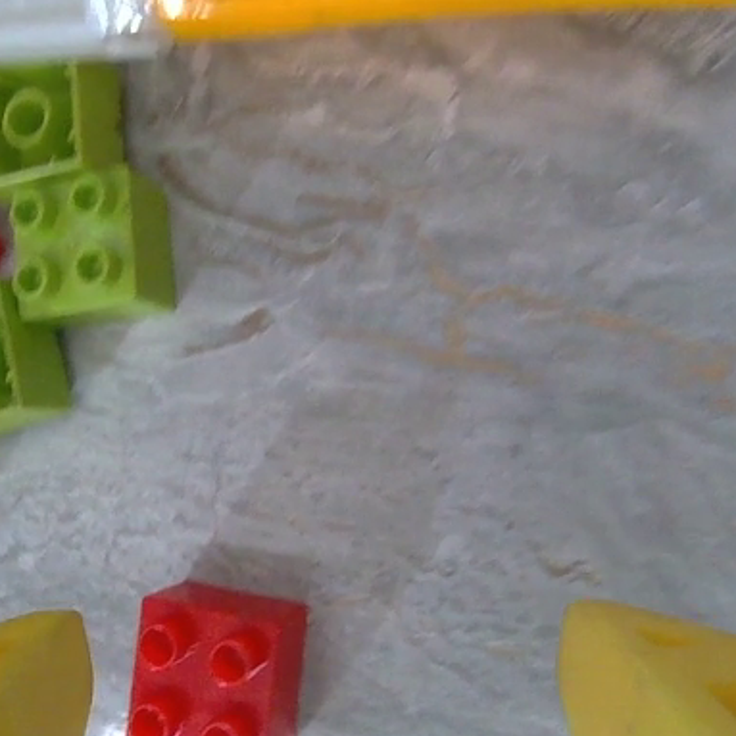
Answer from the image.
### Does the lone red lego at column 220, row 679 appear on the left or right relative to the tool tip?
left

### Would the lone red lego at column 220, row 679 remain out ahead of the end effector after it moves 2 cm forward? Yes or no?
yes

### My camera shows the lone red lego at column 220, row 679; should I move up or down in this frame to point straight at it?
down

